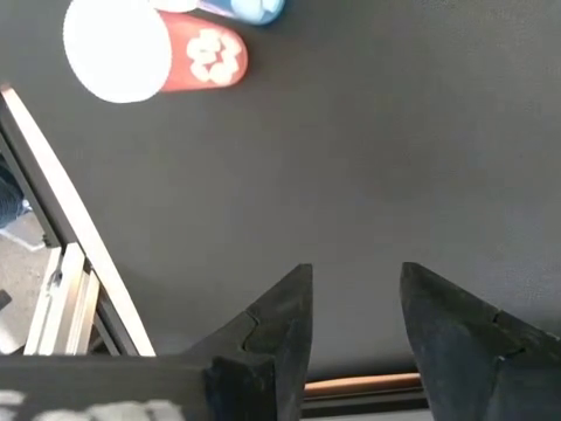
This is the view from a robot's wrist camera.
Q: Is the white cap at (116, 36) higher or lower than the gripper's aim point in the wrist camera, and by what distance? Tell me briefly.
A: Target offset 6.4 cm up.
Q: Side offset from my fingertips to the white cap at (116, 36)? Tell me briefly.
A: Looks like 6.1 cm to the left.
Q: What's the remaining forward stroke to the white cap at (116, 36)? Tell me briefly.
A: Roughly 0.7 cm ahead of the tips.
